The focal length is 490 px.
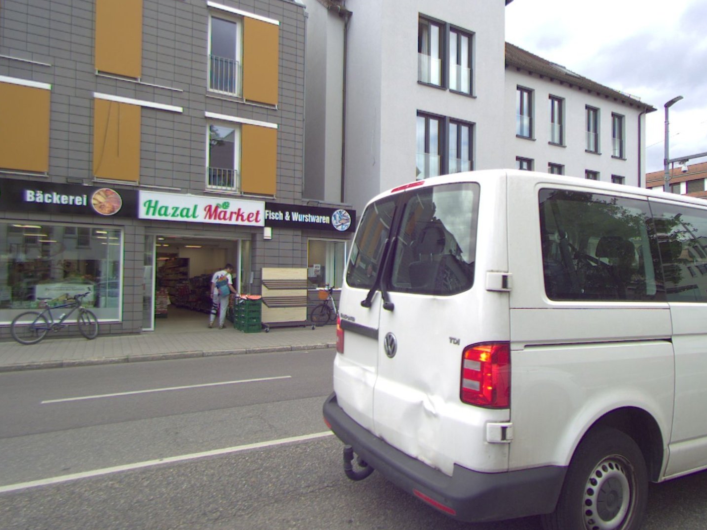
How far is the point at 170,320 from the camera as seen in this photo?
13.7m

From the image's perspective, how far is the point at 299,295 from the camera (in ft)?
45.6

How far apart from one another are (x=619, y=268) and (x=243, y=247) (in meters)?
11.4

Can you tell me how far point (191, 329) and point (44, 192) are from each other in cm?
426

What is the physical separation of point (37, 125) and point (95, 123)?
110cm

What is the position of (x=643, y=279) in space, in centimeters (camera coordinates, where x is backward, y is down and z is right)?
(-265, 8, 166)

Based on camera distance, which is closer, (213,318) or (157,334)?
(157,334)

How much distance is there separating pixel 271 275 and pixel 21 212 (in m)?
5.63

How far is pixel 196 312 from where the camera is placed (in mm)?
15651

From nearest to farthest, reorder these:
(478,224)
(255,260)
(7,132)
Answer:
(478,224) → (7,132) → (255,260)

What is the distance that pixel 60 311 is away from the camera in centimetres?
1124

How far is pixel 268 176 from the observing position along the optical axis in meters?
13.6

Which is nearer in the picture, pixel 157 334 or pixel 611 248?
pixel 611 248

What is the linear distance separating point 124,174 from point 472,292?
12026 mm

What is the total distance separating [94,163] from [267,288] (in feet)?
16.1

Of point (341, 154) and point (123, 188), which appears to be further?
point (341, 154)

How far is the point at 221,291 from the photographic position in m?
13.6

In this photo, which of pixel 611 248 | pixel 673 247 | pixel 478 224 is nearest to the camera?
pixel 478 224

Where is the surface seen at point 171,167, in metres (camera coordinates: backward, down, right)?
(-12.67, -2.35, -4.51)

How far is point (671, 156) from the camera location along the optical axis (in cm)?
1813

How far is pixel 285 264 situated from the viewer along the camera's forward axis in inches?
541

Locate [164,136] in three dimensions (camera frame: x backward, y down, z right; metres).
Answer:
(-12.57, -3.05, -4.65)

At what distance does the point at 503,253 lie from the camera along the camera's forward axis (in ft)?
7.15
